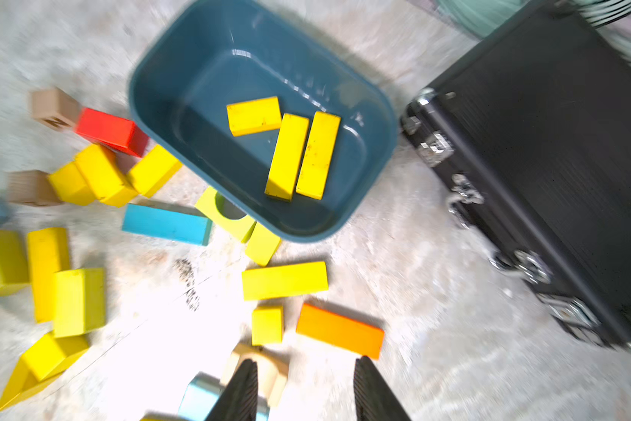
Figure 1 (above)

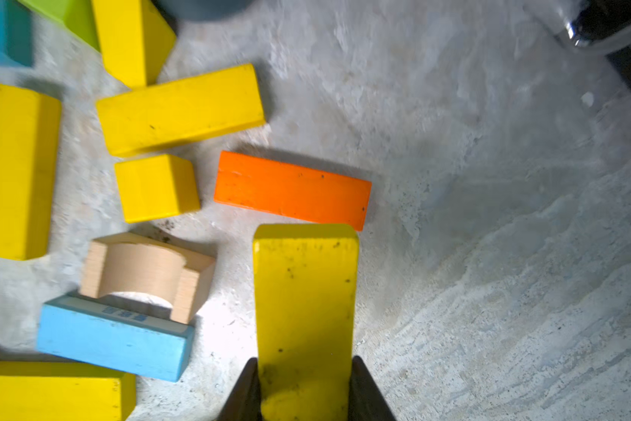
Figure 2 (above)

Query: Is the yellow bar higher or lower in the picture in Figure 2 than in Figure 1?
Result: higher
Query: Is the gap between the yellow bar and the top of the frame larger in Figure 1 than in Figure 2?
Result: yes
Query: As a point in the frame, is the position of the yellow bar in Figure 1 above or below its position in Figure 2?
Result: below
